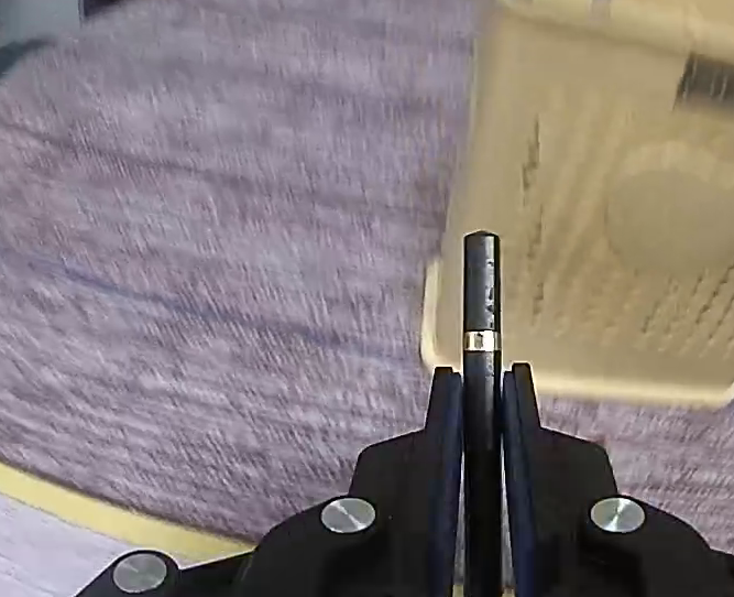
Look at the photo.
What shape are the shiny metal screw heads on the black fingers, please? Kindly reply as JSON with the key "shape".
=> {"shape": "round"}
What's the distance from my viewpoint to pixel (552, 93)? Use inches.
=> around 5.9 inches
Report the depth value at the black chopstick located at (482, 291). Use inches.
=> around 5.0 inches
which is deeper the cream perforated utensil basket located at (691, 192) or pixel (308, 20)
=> pixel (308, 20)
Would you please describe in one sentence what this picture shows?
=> A black two-fingered gripper holds a slim black stick with a shiny band, above a purple-grey textured surface with a cream-coloured plastic container on it.
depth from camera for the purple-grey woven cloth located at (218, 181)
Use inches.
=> around 12.2 inches
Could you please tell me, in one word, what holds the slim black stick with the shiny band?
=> Gripper
